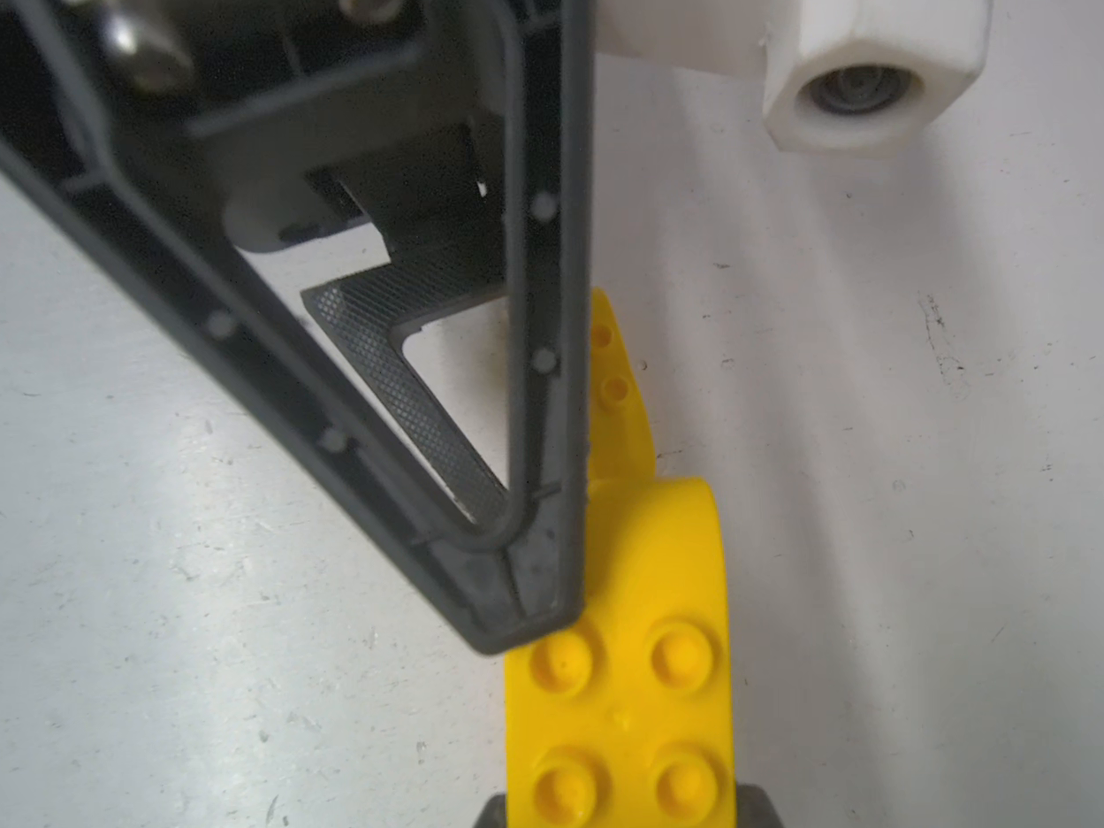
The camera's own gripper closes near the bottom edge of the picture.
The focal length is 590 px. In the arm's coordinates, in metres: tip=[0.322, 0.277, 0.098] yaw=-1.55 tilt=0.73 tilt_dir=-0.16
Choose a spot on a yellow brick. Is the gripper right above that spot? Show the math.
Yellow brick: at (619, 753)
Where the gripper would land: (602, 816)
Offset right in the picture ≈ -0.001 m
Offset up in the picture ≈ 0.011 m
Picture right, in the arm's axes = (cos(yaw), sin(yaw)) = (cos(-1.55), sin(-1.55)) = (0.021, -1.000)
Picture up, in the arm's axes = (-sin(yaw), cos(yaw)) = (1.000, 0.021)
Move = offset right · picture right + offset up · picture up = -0.001 · (0.021, -1.000) + 0.011 · (1.000, 0.021) = (0.011, 0.001) m
New position = tip + move = (0.322, 0.277) + (0.011, 0.001) = (0.333, 0.278) m
Distance to move = √(0.011² + 0.001²) = 0.011 m
Lined up (within 0.02 m)? 0.011 < 0.02, so yes
